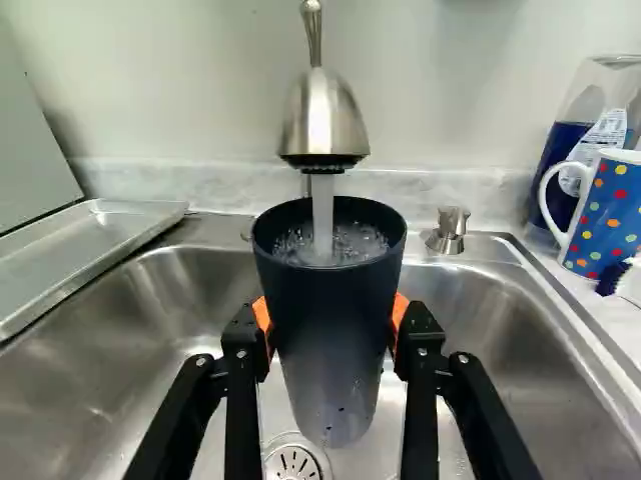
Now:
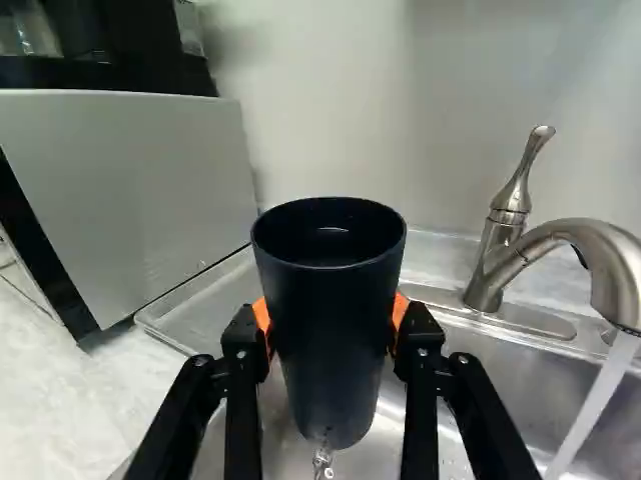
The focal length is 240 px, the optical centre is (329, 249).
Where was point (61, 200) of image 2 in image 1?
out of view
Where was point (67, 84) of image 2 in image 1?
out of view
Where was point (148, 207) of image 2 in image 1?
out of view
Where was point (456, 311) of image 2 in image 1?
hidden
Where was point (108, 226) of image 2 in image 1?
out of view
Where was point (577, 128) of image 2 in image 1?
[381, 28]
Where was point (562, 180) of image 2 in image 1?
[380, 92]
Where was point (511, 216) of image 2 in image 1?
hidden
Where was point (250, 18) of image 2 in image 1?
out of view
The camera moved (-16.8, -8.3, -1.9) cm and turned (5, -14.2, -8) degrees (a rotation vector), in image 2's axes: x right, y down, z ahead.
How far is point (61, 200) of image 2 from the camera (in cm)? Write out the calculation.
In image 1: out of view, so can't triangulate
Depth: about 26.4 cm
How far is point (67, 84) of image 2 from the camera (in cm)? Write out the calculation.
In image 1: out of view, so can't triangulate
Depth: about 26.6 cm
